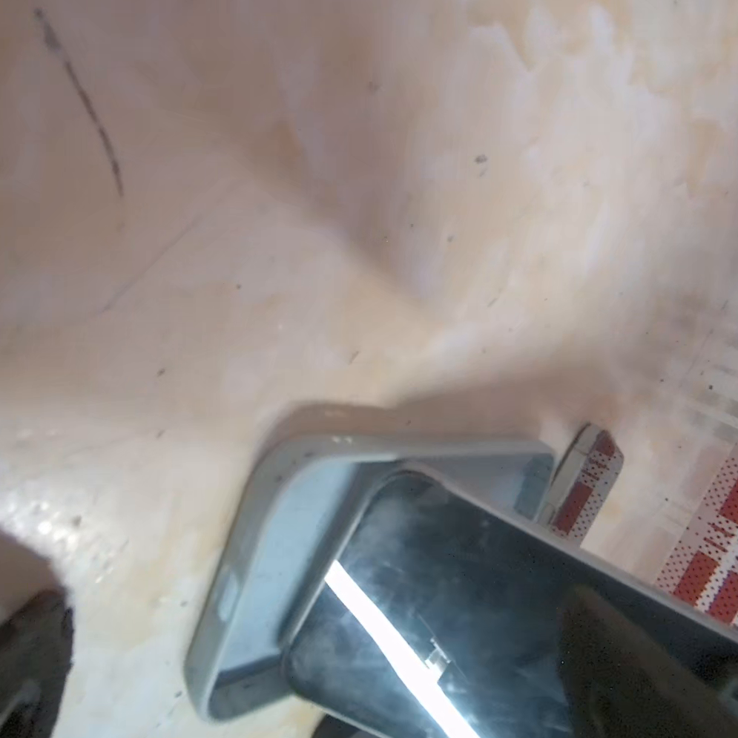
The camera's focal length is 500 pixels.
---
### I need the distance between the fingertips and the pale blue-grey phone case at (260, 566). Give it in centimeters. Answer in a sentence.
It measures 2.7 cm.

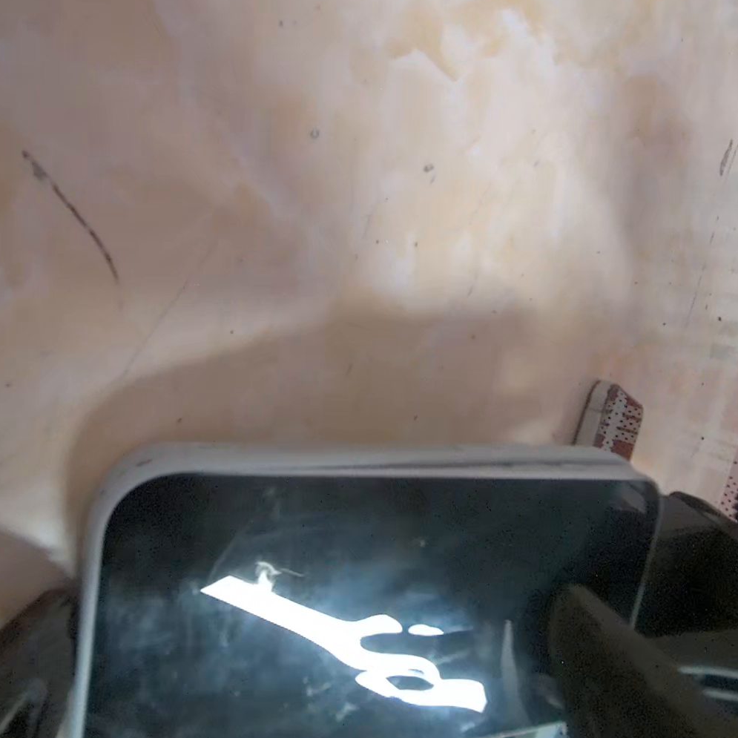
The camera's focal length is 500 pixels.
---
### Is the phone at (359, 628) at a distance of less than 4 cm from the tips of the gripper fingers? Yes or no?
Yes.

